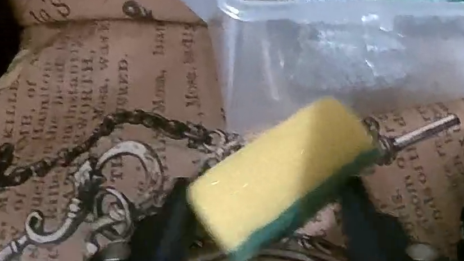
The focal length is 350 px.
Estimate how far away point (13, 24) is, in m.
0.17
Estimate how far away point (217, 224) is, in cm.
9.2
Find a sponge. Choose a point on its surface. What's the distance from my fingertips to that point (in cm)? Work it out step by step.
Where the fingertips would meet: at (268, 189), depth ≈ 13.1 cm
Sponge: at (264, 191), depth ≈ 9.8 cm
Ahead = object depth - fingertip depth = 9.8 - 13.1 = -3.3 cm
Right of the fingertips ≈ -0.1 cm
Down from the fingertips ≈ -0.8 cm
Distance = √(ahead² + right² + down²) = √((-3.3)² + (-0.1)² + (-0.8)²) = 3.4 cm
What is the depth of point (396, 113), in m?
0.17
